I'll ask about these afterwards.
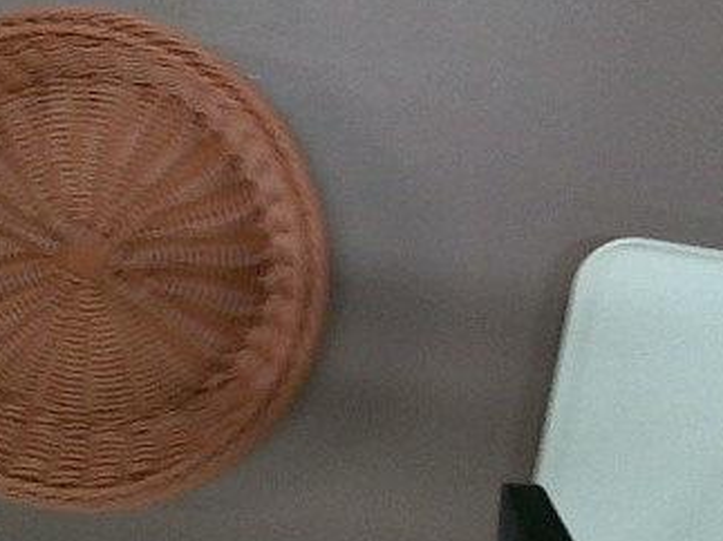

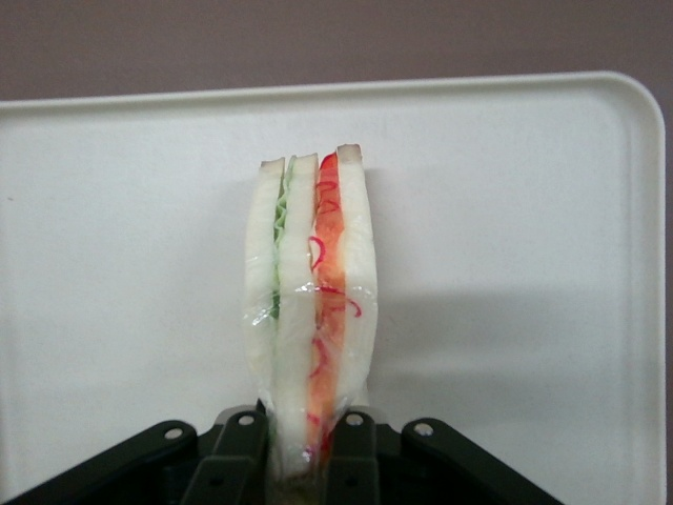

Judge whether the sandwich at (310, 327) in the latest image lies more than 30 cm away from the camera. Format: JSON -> {"estimate": false}
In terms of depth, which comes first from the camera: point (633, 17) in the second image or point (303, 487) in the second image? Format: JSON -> {"estimate": "point (303, 487) in the second image"}
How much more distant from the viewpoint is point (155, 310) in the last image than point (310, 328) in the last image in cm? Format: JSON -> {"estimate_cm": 9.2}
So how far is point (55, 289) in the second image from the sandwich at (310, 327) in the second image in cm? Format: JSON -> {"estimate_cm": 17.3}
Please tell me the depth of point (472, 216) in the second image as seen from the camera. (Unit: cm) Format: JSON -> {"estimate_cm": 22.3}
